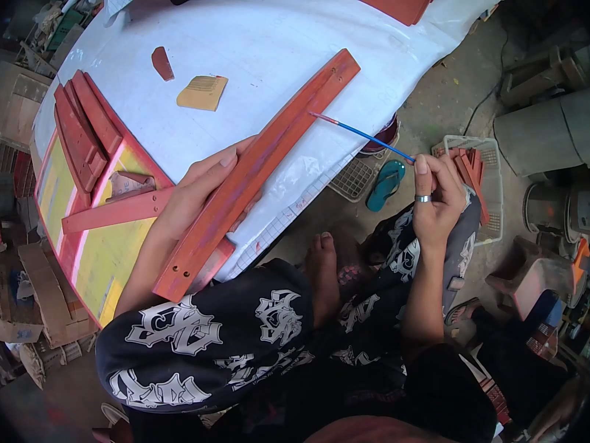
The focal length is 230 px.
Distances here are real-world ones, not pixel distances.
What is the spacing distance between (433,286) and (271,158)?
28.3 cm

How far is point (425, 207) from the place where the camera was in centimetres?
23.5

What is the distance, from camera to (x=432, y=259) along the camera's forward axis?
10.31 inches

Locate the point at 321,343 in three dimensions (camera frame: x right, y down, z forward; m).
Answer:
(0.050, 0.225, 0.374)

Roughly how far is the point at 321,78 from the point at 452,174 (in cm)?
18.7

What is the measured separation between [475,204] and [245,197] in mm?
419

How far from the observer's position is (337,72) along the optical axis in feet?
0.747

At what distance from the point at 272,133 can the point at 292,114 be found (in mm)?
31

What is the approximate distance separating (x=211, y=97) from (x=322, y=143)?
0.165 metres

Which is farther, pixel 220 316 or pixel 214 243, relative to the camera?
pixel 220 316

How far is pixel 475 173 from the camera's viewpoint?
2.599ft

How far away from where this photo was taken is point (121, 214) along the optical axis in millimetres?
268

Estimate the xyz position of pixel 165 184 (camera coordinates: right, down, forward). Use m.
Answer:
(-0.181, -0.051, 0.278)

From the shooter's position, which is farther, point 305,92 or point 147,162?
point 147,162

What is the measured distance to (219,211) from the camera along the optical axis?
0.727ft

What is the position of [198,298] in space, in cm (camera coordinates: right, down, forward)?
(-12.0, 9.7, 25.3)

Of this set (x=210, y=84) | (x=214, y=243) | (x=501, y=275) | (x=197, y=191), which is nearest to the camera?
(x=197, y=191)

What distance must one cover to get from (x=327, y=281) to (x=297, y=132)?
1.119 feet

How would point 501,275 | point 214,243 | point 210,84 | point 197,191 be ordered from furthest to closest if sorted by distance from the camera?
point 501,275 → point 210,84 → point 214,243 → point 197,191

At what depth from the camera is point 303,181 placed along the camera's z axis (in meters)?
0.277

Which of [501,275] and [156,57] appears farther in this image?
[501,275]

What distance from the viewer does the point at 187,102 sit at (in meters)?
0.264

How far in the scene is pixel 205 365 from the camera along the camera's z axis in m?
0.197
